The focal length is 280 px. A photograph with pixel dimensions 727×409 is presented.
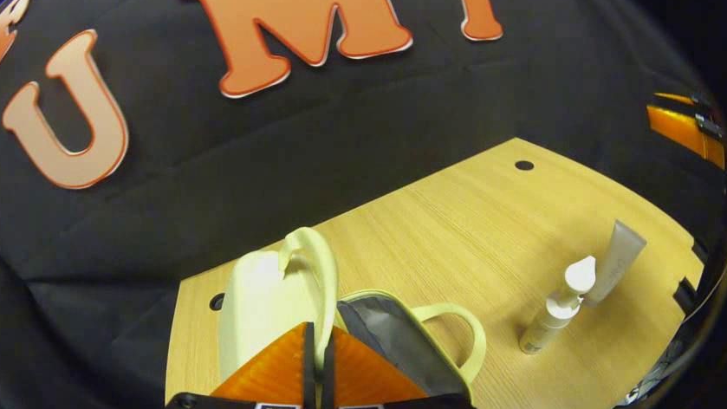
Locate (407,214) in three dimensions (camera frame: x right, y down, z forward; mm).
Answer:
(73, 18, 453)

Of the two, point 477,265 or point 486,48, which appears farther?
point 486,48

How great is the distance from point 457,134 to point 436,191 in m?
0.170

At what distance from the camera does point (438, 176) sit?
53.6 centimetres

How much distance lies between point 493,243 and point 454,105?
0.328 metres

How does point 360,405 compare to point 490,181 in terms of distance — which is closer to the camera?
point 360,405

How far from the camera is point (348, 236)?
0.447 meters

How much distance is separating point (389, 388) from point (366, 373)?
0.042ft

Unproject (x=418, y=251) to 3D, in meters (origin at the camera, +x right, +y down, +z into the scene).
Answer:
(0.076, 0.072, 0.371)

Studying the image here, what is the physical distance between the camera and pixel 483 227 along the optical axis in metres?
0.378

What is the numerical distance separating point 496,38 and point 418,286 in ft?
1.799

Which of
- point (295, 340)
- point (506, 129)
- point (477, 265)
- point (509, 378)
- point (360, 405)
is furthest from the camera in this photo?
point (506, 129)

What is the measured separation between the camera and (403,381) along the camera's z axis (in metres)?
0.080

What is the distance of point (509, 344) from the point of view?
215 millimetres

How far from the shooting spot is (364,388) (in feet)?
0.245

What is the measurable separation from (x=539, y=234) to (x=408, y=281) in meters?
0.203

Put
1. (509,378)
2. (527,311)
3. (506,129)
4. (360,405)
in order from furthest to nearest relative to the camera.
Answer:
(506,129)
(527,311)
(509,378)
(360,405)

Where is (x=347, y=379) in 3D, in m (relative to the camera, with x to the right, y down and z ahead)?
(-0.003, 0.070, 0.080)

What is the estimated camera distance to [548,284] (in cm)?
26.1

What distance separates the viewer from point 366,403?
66mm

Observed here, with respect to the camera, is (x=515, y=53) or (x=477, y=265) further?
(x=515, y=53)

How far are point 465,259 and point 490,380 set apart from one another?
0.178m

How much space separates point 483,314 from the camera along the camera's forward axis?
255 mm
